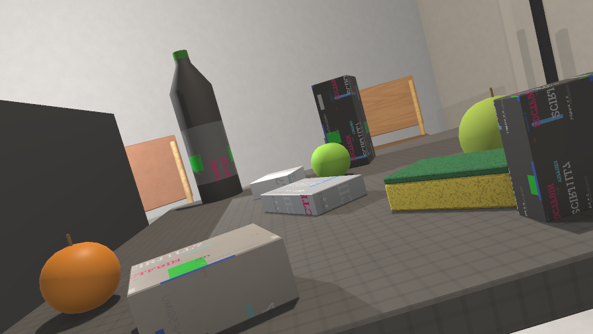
### Compare the depth of the sponge at x=453, y=183 and the bottle at x=203, y=132. Which is farther?
The bottle, by depth.

### Please compare the box at x=314, y=195 and the surface at x=157, y=313 and say which is nearer to the camera.
The surface at x=157, y=313, it seems.

### Now determine: the surface at x=491, y=134 or the surface at x=425, y=265, which is farther from the camera?
The surface at x=491, y=134 is further away.

### How far back from the lens is the surface at x=183, y=85?
It's about 79.0 cm away.

### What's the camera depth reading for the surface at x=188, y=292?
Roughly 22.5 cm from the viewpoint.

### For this image, determine the depth of the surface at x=364, y=156.
Close to 73.8 cm.

